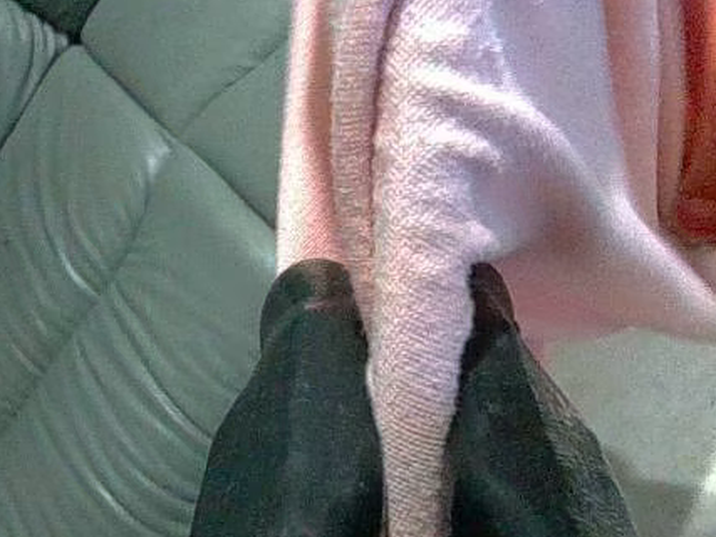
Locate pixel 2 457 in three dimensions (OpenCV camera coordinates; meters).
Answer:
(-0.304, 0.161, 0.572)

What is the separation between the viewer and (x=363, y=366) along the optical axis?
2.62 inches

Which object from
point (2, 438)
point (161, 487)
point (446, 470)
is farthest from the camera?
point (2, 438)

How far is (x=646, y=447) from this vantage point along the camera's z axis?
0.71 meters

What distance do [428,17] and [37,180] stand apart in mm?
688

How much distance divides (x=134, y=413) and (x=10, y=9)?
49.3 centimetres

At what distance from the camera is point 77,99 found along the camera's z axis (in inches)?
26.88

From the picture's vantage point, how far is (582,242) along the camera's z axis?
107 mm

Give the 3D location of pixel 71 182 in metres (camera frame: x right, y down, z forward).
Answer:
(-0.274, -0.083, 0.636)

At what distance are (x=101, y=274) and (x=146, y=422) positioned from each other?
15.6cm

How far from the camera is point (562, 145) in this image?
3.41 inches

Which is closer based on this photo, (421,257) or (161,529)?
(421,257)

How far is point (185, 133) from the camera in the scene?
0.59 metres

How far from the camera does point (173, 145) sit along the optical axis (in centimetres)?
59.4

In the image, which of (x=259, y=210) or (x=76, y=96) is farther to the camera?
(x=76, y=96)

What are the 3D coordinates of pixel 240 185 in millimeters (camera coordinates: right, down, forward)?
(-92, -65, 526)

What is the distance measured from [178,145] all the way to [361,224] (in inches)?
21.78

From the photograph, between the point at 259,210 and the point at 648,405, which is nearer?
the point at 259,210

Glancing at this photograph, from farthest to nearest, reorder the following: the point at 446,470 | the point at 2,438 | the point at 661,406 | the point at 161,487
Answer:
the point at 661,406 > the point at 2,438 > the point at 161,487 > the point at 446,470

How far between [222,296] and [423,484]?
445 millimetres

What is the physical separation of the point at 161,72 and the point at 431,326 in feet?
2.04

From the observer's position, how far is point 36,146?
0.69m

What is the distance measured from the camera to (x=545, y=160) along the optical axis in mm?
84
